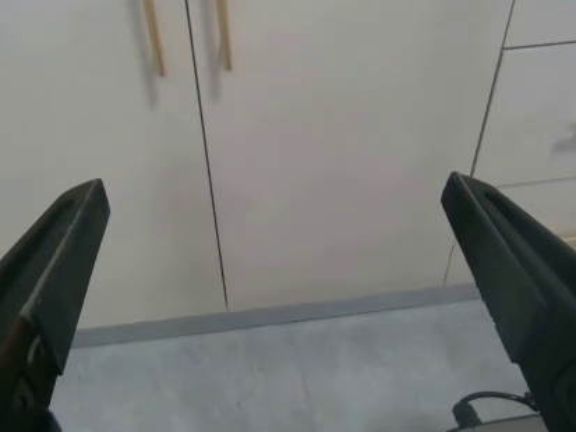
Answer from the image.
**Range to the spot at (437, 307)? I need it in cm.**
99.6 centimetres

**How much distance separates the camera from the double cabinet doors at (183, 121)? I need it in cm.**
62.5 centimetres

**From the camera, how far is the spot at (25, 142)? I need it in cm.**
59.9 centimetres

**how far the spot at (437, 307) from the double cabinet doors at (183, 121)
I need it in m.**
0.673 metres

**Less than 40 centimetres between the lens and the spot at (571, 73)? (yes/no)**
no

